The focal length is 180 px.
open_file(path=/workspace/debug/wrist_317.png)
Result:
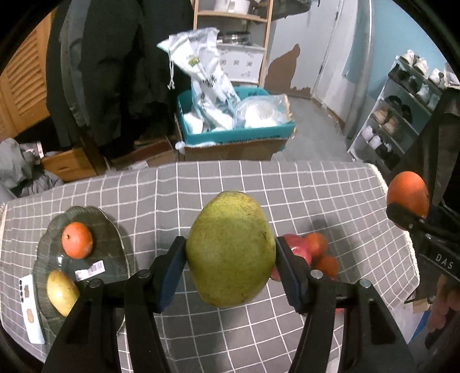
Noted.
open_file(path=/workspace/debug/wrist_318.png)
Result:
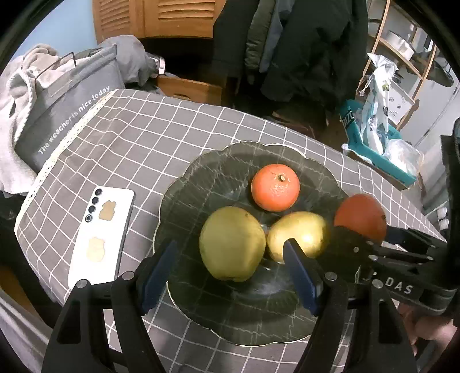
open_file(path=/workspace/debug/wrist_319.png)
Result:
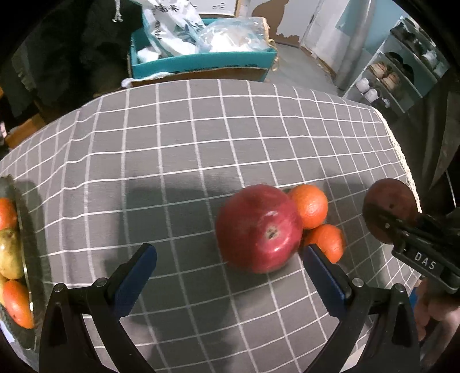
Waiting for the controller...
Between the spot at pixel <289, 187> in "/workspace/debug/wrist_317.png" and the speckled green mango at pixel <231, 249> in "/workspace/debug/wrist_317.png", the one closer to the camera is the speckled green mango at pixel <231, 249> in "/workspace/debug/wrist_317.png".
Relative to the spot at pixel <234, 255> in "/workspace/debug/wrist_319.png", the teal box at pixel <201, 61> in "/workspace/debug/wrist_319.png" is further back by 18 cm.
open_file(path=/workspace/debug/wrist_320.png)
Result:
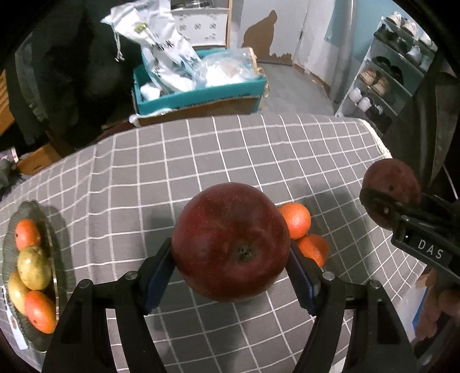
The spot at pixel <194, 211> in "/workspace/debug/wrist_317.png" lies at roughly 29 cm from the camera.
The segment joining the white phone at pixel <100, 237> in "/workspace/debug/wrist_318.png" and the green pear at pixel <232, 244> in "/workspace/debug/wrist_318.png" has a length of 17 cm.
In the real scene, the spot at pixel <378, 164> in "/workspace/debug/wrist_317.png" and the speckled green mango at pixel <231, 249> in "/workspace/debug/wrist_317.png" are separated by 136 cm, point to point.
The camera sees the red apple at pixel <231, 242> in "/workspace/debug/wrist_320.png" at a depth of 8 cm.
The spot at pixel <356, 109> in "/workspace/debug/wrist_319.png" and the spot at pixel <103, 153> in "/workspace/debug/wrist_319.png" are 42 cm apart.
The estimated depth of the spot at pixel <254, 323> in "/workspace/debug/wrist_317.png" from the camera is 20 cm.
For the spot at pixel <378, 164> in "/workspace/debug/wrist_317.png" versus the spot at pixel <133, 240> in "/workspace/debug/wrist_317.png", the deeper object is the spot at pixel <378, 164> in "/workspace/debug/wrist_317.png".
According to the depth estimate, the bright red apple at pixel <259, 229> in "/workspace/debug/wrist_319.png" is 11 cm from the camera.
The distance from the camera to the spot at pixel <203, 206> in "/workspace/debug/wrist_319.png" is 17 cm.
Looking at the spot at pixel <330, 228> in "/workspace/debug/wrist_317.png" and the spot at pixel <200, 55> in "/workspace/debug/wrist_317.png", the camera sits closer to the spot at pixel <330, 228> in "/workspace/debug/wrist_317.png".
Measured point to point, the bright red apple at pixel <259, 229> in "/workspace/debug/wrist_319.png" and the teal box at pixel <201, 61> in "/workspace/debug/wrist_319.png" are 37 cm apart.
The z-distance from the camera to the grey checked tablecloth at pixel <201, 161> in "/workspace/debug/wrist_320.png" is 25 cm.
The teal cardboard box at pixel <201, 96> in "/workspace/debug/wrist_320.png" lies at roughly 38 cm from the camera.
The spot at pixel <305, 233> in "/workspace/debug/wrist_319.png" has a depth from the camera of 17 cm.
